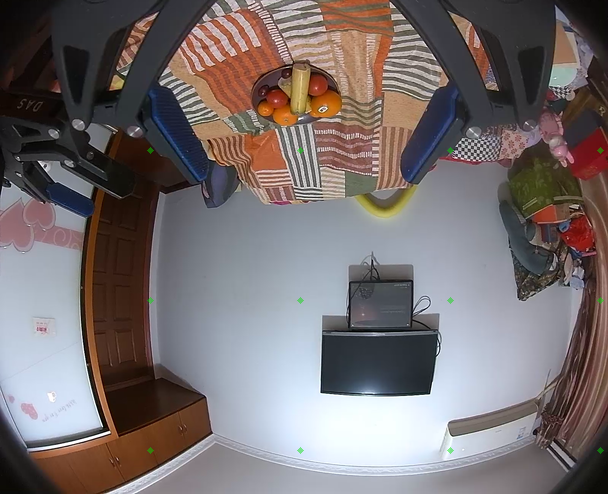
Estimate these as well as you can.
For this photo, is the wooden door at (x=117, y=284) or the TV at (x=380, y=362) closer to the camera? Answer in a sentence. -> Of the wooden door at (x=117, y=284) and the TV at (x=380, y=362), the shallower in depth is the TV.
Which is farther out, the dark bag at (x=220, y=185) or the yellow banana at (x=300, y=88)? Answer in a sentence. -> As for the dark bag at (x=220, y=185) and the yellow banana at (x=300, y=88), the farther away is the dark bag.
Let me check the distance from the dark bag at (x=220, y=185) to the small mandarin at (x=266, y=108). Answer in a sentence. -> The small mandarin at (x=266, y=108) lies at a distance from the dark bag at (x=220, y=185) of about 1.26 metres.
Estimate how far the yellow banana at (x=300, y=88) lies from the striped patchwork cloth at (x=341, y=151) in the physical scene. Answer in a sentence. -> The segment joining the striped patchwork cloth at (x=341, y=151) and the yellow banana at (x=300, y=88) has a length of 0.29 metres.
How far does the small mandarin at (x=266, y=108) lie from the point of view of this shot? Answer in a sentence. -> Relative to the camera, the small mandarin at (x=266, y=108) sits at a depth of 0.45 metres.
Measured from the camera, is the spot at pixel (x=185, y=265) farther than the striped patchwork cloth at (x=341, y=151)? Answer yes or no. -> yes
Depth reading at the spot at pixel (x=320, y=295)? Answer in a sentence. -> Judging by eye, the spot at pixel (x=320, y=295) is 1.49 metres from the camera.
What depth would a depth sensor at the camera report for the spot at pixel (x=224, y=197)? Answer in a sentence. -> Along the camera's viewing axis, the spot at pixel (x=224, y=197) is 1.65 metres out.
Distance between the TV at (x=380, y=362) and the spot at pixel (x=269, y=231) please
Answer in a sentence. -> A string stretched from the TV at (x=380, y=362) to the spot at pixel (x=269, y=231) would measure 1.16 metres.
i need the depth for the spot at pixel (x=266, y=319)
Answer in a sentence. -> The z-distance from the camera to the spot at pixel (x=266, y=319) is 1.58 metres.
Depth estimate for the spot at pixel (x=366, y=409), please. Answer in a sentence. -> The camera is separated from the spot at pixel (x=366, y=409) by 1.28 metres.
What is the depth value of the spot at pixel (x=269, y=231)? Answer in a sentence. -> The spot at pixel (x=269, y=231) is at a depth of 1.67 metres.
